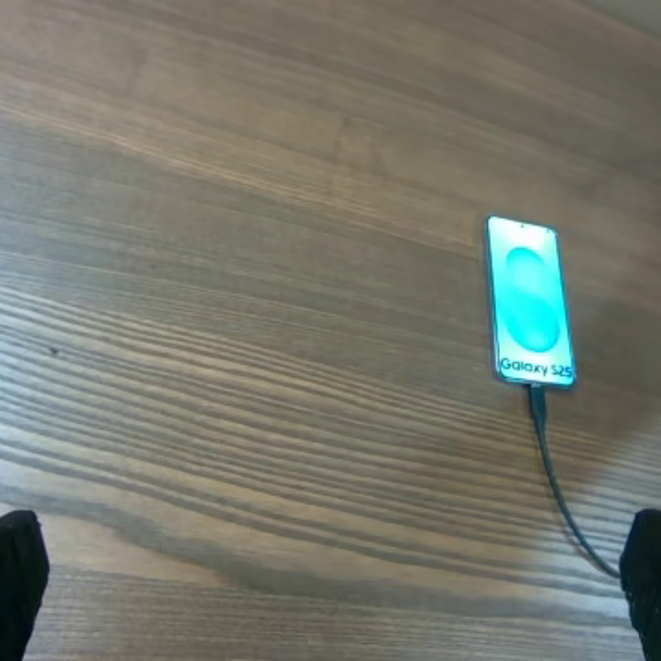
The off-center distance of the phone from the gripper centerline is 155 millimetres to the right.
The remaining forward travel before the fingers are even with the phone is 389 millimetres.
